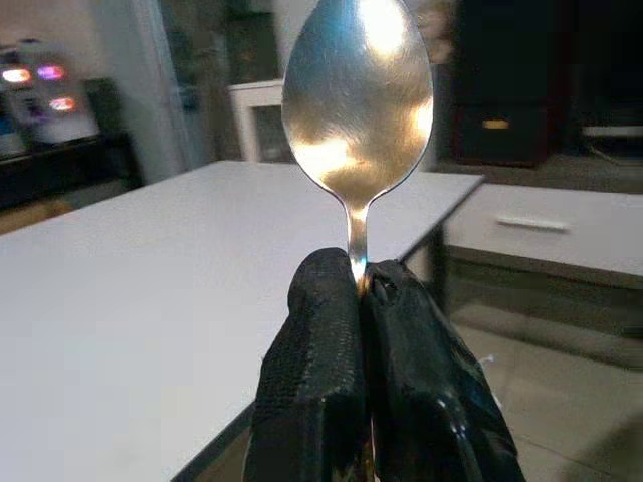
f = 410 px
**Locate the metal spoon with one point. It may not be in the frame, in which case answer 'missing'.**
[359, 95]

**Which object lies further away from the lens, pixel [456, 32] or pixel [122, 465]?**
pixel [456, 32]

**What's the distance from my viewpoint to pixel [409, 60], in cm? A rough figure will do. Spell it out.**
eleven centimetres

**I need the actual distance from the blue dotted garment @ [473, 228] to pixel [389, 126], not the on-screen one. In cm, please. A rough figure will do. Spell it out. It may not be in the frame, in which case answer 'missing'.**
missing

